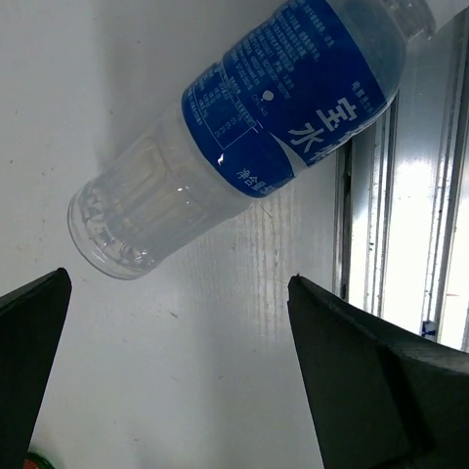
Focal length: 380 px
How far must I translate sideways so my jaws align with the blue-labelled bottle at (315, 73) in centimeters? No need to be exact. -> 5 cm to the right
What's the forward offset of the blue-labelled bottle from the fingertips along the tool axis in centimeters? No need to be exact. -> 5 cm
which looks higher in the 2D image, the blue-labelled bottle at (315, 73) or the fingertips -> the blue-labelled bottle at (315, 73)
